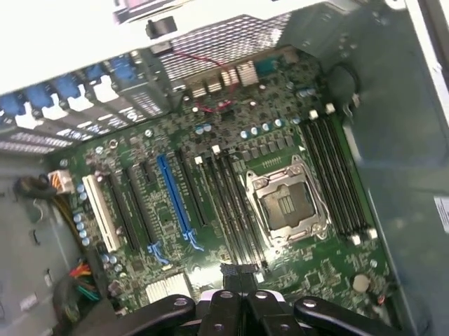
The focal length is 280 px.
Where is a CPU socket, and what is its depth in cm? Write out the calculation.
Position in the image: (284, 197)
Endpoints: (276, 171), (299, 239)
Size in the image = √((299 - 276)² + (239 - 171)²) = 72 px
Actual size ≈ 8.3 cm
Distance from the camera = focal length × actual size / size in the image = 280 × 8.3 / 72 = 32.3 cm
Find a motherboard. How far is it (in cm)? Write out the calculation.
Position in the image: (242, 178)
Endpoints: (100, 253), (355, 170)
Size in the image = √((355 - 100)² + (253 - 170)²) = 268 px
Actual size ≈ 30.8 cm
Distance from the camera = focal length × actual size / size in the image = 280 × 30.8 / 268 = 32.2 cm
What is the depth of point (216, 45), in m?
0.232
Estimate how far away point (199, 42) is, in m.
0.216
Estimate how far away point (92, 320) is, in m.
0.250
